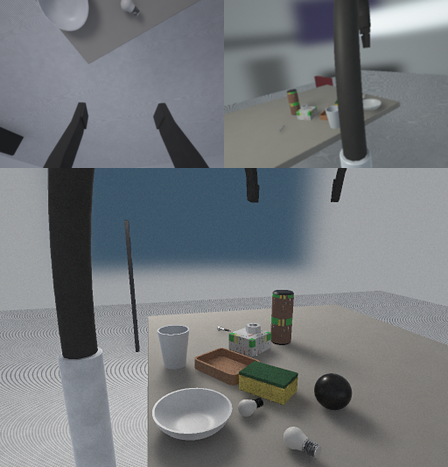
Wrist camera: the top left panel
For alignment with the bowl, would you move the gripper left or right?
left
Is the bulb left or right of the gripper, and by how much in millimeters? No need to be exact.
right: 30
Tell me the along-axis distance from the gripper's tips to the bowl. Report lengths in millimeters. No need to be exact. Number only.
296
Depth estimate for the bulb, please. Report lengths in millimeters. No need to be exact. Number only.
283
